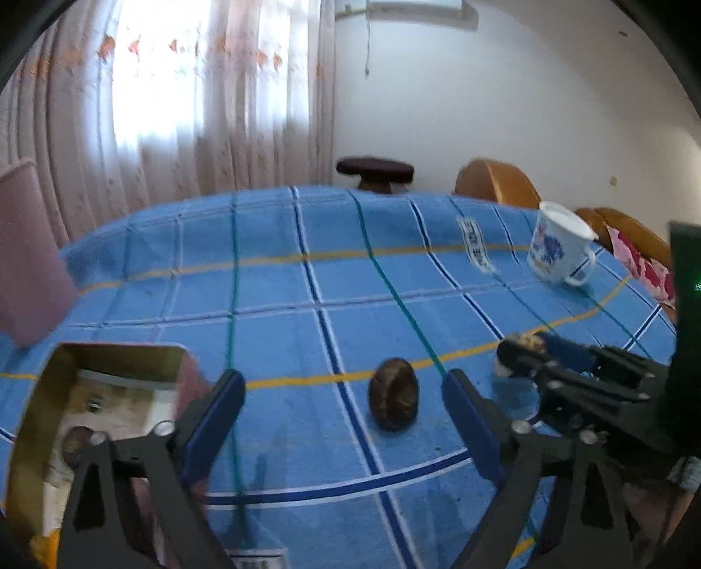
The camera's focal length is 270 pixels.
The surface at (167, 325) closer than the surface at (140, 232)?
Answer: yes
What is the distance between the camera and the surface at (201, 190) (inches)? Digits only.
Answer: 43.3
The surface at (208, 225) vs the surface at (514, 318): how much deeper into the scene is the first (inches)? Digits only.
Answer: 2.0
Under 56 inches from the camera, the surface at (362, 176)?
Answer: no
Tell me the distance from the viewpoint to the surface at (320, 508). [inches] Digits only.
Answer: 4.4
